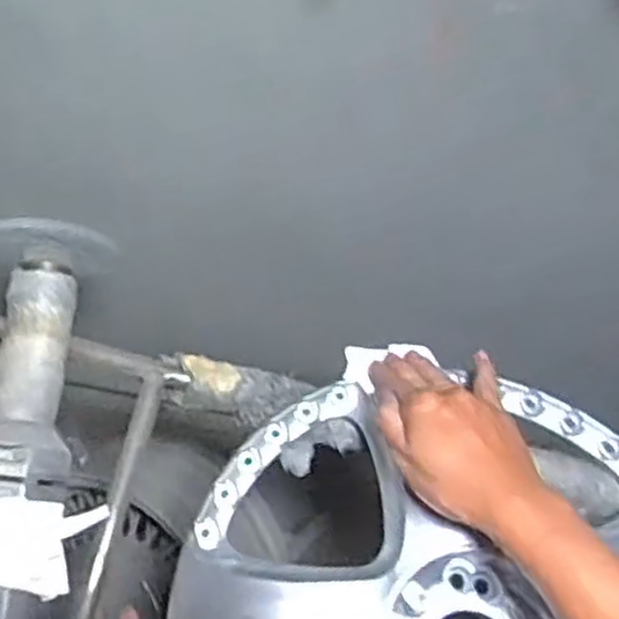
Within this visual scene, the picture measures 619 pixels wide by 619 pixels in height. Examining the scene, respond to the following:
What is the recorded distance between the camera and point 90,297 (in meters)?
0.89

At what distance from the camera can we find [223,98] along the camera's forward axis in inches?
26.86

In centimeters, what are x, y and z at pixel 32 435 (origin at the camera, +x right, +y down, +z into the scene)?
(-21.9, 9.9, 58.4)

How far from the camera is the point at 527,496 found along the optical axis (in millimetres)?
525

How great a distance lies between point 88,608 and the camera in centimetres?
58.3

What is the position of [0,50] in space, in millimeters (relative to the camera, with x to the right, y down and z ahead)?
(-276, -231, 609)

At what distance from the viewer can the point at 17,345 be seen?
597mm

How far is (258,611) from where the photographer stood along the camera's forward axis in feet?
1.87

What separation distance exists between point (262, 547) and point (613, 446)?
0.47m

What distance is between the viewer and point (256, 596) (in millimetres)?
574

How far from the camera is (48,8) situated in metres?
0.57

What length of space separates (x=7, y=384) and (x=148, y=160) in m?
0.28

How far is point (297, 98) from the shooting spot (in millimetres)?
670

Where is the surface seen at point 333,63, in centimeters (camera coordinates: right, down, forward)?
(2.0, -20.6, 61.4)
